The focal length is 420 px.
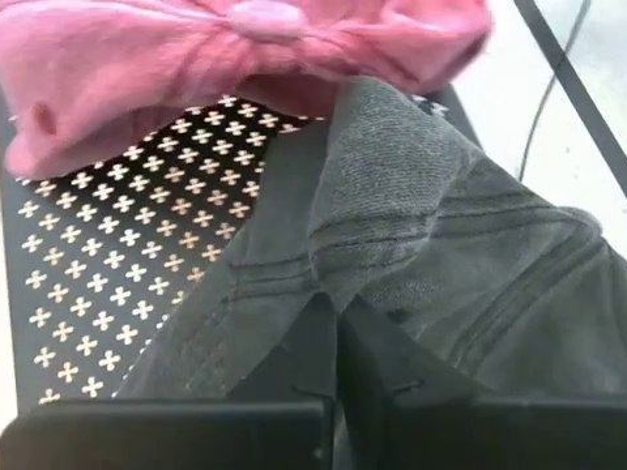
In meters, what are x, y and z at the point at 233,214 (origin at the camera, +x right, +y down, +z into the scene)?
(-0.035, -0.009, 0.182)

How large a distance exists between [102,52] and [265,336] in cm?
8.7

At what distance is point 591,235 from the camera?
141 mm

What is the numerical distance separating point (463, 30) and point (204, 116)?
0.121 metres

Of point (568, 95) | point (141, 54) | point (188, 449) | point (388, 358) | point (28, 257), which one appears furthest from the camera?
point (568, 95)

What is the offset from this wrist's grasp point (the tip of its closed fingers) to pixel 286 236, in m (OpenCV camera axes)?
(-0.014, -0.019, 0.023)

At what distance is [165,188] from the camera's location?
0.184 meters

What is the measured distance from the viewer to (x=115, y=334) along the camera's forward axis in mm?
163

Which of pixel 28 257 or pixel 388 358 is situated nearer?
pixel 388 358

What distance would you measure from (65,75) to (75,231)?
8.3 cm

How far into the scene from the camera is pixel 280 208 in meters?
0.140

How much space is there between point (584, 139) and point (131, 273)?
153.6 cm

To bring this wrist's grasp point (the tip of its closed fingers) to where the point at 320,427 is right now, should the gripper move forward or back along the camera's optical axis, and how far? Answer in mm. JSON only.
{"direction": "back", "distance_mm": 75}

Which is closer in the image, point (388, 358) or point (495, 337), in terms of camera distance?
point (388, 358)

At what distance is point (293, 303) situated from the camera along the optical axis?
12.2 cm

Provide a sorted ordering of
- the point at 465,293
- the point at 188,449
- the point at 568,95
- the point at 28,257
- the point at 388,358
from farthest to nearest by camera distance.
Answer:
the point at 568,95, the point at 28,257, the point at 465,293, the point at 388,358, the point at 188,449

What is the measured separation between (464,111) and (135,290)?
17.1 cm

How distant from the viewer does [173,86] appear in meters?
0.108

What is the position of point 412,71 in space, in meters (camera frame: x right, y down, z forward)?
(0.028, -0.047, 0.123)

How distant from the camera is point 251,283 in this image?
128 millimetres

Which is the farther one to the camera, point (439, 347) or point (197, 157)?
point (197, 157)

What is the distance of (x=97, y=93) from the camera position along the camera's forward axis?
11.0 cm

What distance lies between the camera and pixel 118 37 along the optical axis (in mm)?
105

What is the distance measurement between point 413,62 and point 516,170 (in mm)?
1329

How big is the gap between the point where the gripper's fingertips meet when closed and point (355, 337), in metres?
0.029

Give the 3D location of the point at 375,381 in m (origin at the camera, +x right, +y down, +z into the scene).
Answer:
(0.010, 0.024, 0.069)

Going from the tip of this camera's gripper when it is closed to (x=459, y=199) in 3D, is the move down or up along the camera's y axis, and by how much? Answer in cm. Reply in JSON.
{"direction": "up", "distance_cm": 3.0}
